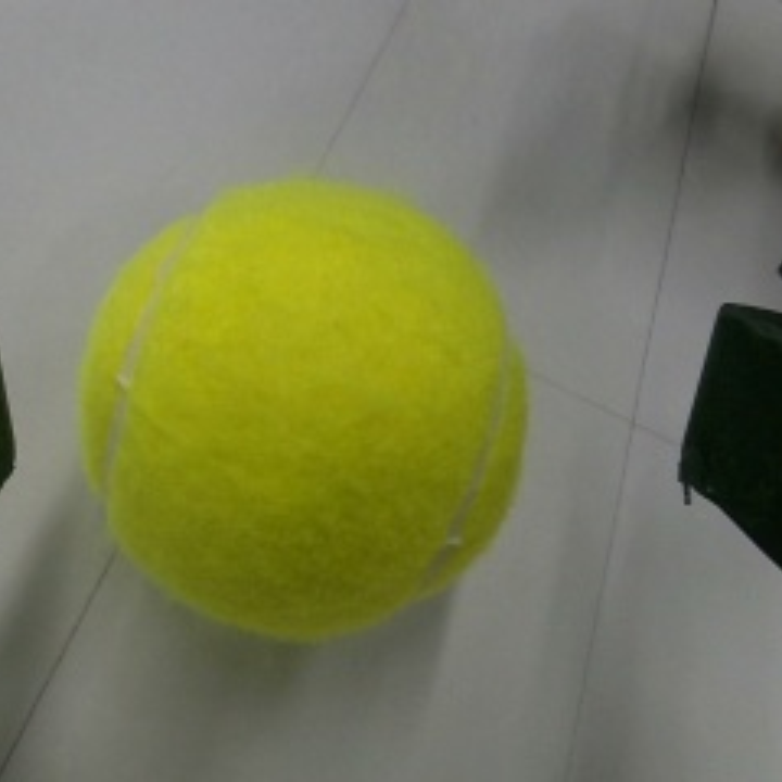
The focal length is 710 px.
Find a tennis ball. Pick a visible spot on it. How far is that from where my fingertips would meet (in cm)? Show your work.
Where the fingertips would meet: at (333, 360), depth ≈ 10.8 cm
Tennis ball: at (304, 366), depth ≈ 7.9 cm
Ahead = object depth - fingertip depth = 7.9 - 10.8 = -2.9 cm
Right of the fingertips ≈ -0.4 cm
Down from the fingertips ≈ 0.2 cm
Distance = √(ahead² + right² + down²) = √((-2.9)² + (-0.4)² + 0.2²) = 2.9 cm
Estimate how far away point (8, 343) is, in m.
0.136
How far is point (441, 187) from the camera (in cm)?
18.2
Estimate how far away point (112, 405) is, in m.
0.087
